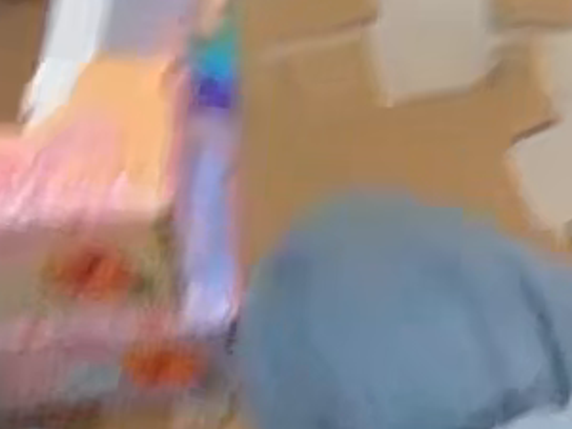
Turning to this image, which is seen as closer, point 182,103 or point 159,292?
point 159,292

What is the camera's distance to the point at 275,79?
38.47 inches

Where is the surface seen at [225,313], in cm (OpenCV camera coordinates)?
(-3.8, 6.2, 70.2)

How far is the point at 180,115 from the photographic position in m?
0.736

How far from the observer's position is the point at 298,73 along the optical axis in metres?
0.982

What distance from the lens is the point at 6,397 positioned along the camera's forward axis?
0.740 metres

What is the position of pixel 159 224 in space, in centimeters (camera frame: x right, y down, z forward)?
(-7.4, 0.5, 64.9)

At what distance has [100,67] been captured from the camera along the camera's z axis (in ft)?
2.302

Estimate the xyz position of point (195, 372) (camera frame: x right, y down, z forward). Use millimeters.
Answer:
(-59, 103, 730)

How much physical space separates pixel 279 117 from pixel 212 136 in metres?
0.232

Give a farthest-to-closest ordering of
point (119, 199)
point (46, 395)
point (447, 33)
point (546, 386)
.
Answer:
point (447, 33) > point (46, 395) > point (119, 199) > point (546, 386)

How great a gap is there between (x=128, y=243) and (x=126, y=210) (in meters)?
0.020

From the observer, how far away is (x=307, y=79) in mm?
986

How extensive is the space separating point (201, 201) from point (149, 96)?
79mm

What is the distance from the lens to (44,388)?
735 millimetres

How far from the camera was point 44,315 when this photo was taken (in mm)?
691

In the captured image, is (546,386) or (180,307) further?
(180,307)

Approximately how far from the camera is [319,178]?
3.375 feet

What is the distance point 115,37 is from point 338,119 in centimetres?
22.7

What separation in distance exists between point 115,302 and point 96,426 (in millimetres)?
110

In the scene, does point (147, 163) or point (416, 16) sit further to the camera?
point (416, 16)

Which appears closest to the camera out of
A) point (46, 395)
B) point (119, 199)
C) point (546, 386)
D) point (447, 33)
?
point (546, 386)

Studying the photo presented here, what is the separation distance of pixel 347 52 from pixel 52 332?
0.412 meters
